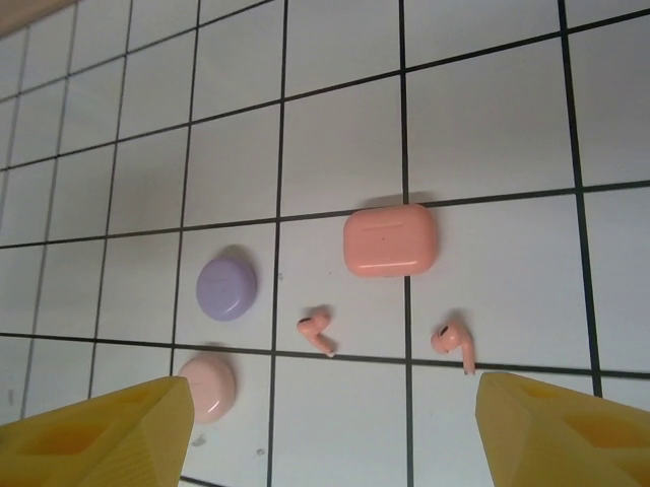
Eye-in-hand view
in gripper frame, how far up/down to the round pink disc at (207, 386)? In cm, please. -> Shift 14.8cm down.
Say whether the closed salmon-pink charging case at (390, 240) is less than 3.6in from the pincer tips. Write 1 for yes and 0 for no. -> 0
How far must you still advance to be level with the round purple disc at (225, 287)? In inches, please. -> That'd be 7.3in.
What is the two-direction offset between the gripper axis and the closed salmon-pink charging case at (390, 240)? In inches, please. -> Go 1.5in to the right and 1.4in down.
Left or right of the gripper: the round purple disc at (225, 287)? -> Looks like left.
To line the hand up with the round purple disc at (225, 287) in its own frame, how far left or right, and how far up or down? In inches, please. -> Go 3.0in to the left and 3.4in down.
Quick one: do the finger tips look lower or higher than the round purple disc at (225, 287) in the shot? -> The finger tips are lower in the shot.
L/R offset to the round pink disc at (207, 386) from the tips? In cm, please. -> 8.8cm to the left, more or less.
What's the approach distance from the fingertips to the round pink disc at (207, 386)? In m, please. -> Still 0.147m.
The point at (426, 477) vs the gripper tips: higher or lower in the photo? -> In the photo, the point at (426, 477) appears lower than the gripper tips.
